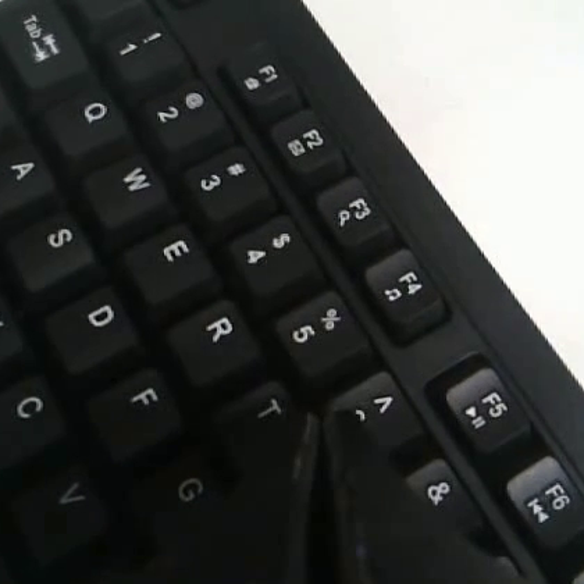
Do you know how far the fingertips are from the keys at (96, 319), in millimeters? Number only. 56
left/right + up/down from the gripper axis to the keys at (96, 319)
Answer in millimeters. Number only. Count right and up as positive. -43, 24
